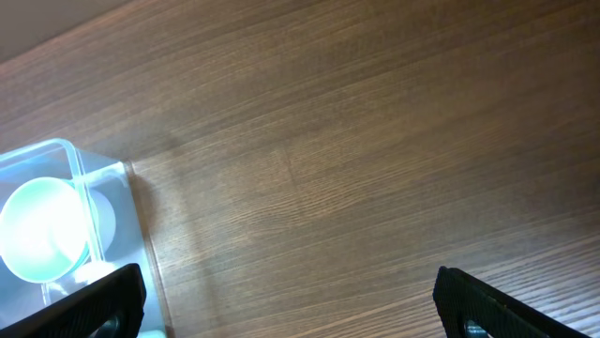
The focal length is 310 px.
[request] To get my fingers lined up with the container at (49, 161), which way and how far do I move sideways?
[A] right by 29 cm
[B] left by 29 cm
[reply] B
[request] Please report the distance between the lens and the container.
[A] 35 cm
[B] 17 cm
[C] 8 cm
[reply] A
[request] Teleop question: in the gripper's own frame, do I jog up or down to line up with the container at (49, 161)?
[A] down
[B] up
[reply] A
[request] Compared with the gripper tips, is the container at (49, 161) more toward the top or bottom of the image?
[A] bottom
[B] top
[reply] B
